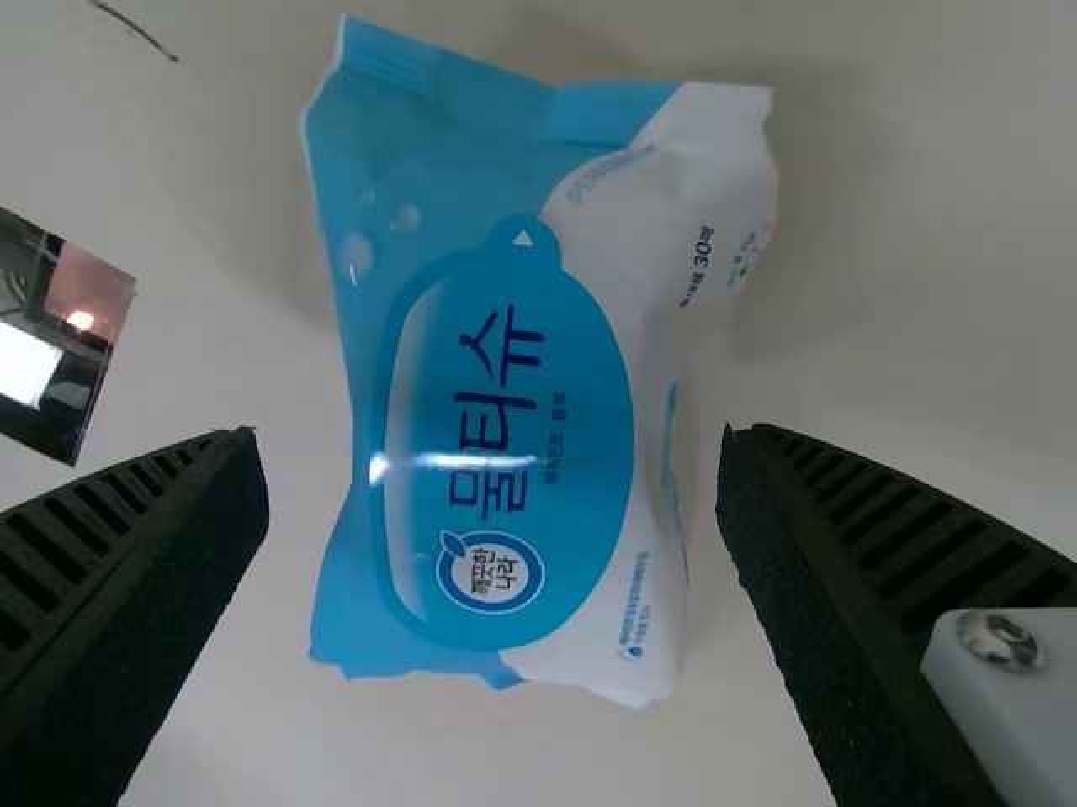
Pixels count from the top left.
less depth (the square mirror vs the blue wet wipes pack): The blue wet wipes pack.
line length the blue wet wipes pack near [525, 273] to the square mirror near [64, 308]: 137mm.
